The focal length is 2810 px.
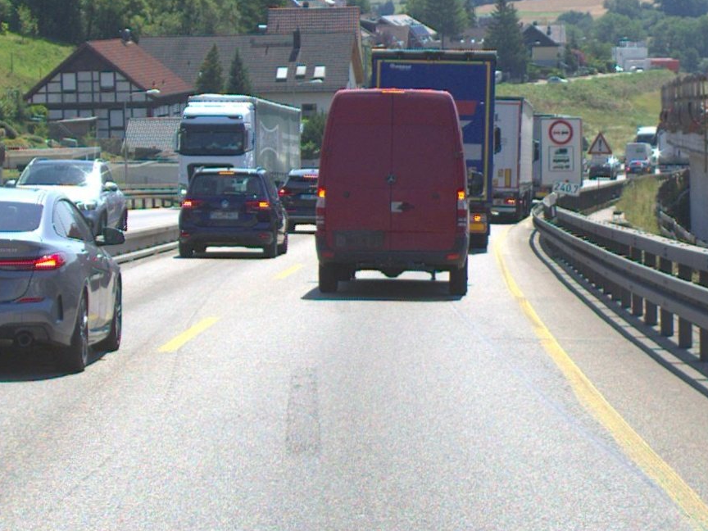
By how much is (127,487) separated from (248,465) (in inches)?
49.0

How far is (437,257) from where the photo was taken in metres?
35.2

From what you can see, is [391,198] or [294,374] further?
[391,198]

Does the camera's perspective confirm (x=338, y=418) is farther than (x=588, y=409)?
No

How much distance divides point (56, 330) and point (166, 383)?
0.90 meters

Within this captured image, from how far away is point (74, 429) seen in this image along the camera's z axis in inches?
663

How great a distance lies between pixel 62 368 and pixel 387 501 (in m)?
9.11

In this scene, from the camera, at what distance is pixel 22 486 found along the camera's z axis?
1378 cm

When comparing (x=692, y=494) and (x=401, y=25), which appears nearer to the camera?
(x=692, y=494)

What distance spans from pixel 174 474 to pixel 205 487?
446 mm

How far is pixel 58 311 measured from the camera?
67.4 feet

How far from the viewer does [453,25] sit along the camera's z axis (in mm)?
57346

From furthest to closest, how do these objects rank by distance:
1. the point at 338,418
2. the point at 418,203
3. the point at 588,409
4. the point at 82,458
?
the point at 418,203 → the point at 588,409 → the point at 338,418 → the point at 82,458

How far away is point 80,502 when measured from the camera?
13103 mm

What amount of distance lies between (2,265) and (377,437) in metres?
4.84

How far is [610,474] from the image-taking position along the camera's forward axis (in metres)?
14.9

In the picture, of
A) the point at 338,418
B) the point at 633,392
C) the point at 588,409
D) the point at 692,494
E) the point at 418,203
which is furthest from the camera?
the point at 418,203

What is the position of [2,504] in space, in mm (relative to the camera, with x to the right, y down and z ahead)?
(-1623, 1095, 12978)

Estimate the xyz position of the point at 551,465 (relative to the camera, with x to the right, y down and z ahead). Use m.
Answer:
(1.07, 1.08, 15.26)

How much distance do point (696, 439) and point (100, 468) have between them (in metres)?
3.96

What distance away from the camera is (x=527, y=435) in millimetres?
16880

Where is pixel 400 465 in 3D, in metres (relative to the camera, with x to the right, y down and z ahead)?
(0.25, 1.07, 15.15)

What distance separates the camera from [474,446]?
16.2 m
